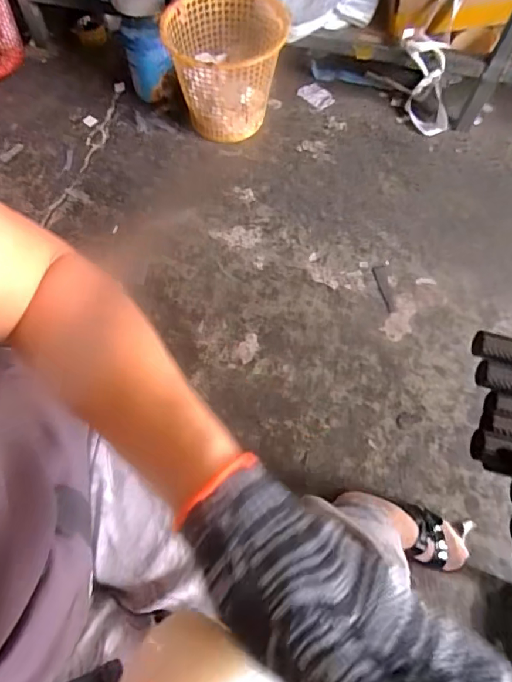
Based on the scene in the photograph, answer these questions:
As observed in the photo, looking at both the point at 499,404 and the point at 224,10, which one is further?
the point at 224,10

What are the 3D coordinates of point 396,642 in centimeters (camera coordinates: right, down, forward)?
(5.0, 10.8, 17.8)

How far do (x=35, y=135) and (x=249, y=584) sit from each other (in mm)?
1303

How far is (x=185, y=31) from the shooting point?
3.434 feet

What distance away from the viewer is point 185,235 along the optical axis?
3.500 feet

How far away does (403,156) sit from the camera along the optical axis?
114.2 centimetres

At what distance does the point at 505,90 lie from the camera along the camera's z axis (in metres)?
1.173

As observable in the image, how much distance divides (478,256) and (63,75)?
1.213 meters

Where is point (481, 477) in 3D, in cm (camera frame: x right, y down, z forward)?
(40.0, 23.8, 87.1)

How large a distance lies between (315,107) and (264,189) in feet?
1.010

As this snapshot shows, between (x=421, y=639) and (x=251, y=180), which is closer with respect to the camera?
(x=421, y=639)

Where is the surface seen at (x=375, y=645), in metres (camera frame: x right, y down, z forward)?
(0.042, 0.109, 0.177)

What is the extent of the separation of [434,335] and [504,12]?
73.5cm

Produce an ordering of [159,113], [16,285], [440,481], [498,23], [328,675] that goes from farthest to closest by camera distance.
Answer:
[159,113] > [498,23] > [440,481] > [16,285] > [328,675]

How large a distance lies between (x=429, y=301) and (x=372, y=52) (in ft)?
2.003

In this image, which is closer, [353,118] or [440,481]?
[440,481]

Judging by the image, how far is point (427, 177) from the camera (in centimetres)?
112.2

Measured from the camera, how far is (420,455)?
0.890 meters

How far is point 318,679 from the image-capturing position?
0.536 ft

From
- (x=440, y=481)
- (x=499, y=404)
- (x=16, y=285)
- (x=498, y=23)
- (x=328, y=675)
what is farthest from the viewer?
(x=498, y=23)

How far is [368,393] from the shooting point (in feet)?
3.035

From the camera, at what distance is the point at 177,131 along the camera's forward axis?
1178 millimetres

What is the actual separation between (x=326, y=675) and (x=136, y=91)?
4.527ft
